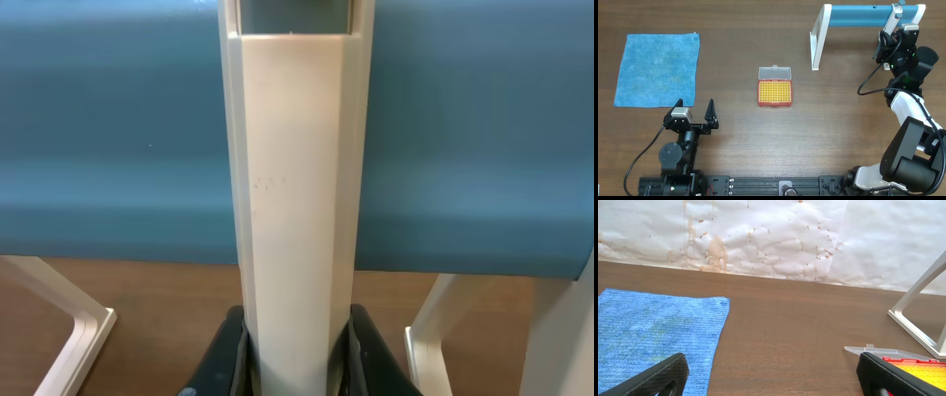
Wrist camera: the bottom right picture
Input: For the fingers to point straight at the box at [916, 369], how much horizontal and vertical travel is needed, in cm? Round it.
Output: Just 21cm right and 14cm down.
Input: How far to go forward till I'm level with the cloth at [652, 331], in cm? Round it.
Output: The cloth at [652, 331] is 18cm ahead.
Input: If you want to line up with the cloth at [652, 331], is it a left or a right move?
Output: My answer: left.
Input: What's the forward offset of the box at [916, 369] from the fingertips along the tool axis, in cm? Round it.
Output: 13cm along the approach axis.
